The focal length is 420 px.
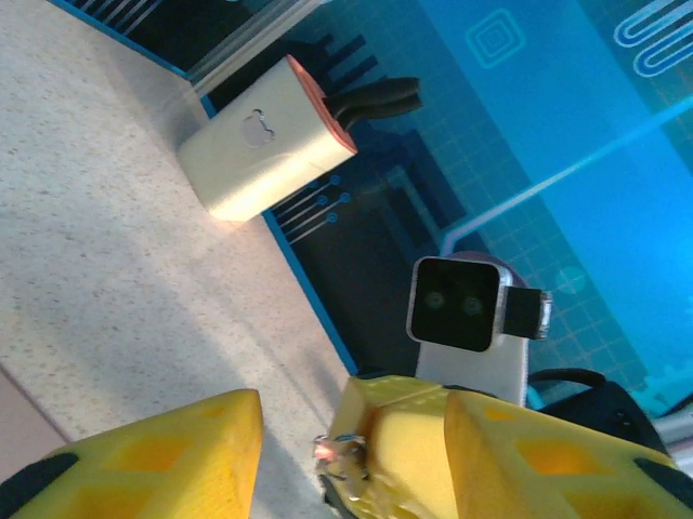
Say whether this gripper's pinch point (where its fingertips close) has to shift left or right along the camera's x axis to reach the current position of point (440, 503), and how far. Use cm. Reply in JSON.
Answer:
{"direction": "right", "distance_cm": 2.5}

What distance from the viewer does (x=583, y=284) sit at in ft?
2.17

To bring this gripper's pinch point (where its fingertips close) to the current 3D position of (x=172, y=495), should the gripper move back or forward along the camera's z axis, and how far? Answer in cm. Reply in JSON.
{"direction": "back", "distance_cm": 3.9}

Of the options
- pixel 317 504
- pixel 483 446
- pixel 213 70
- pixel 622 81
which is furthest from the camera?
pixel 213 70

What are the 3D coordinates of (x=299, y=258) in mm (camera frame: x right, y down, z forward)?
(-88, 0, 788)

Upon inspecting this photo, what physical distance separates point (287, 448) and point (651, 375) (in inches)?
22.23

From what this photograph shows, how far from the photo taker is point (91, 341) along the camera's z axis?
314 mm

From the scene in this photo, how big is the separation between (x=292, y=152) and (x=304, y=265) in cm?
29.7

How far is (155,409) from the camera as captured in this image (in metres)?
0.33

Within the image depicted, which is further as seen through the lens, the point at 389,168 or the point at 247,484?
the point at 389,168

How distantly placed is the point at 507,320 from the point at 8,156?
1.277ft

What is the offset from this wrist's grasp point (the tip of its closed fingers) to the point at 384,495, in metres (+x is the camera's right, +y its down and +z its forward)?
(0.009, 0.032, 0.024)

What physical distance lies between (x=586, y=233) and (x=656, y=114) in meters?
0.20

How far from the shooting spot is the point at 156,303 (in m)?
0.40

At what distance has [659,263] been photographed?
63.0cm

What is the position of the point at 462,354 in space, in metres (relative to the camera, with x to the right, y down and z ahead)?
(0.056, 0.046, 0.202)

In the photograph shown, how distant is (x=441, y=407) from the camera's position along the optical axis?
0.14 m

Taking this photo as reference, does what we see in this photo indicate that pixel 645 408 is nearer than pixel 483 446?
No

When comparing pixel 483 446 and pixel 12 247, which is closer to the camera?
pixel 483 446

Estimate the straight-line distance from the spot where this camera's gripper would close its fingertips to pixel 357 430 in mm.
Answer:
28

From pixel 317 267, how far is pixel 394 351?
0.675 ft

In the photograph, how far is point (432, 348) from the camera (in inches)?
8.25

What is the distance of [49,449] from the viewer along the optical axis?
25.1 cm

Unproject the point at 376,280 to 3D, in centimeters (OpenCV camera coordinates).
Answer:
(5.3, 3.8, 75.1)

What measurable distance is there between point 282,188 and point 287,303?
171 mm

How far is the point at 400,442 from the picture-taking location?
4.50 inches

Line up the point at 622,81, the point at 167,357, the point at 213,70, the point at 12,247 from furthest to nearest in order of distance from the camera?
the point at 213,70, the point at 622,81, the point at 167,357, the point at 12,247
